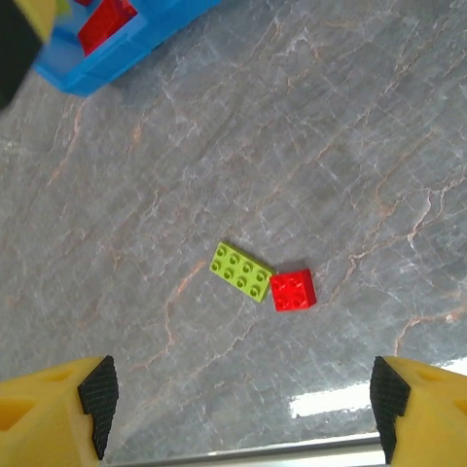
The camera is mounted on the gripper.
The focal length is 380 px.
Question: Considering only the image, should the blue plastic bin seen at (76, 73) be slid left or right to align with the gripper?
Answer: right

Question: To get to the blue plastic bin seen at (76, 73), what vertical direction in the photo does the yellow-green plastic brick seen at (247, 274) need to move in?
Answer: up

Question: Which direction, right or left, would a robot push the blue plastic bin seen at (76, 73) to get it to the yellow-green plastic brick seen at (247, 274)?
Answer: right

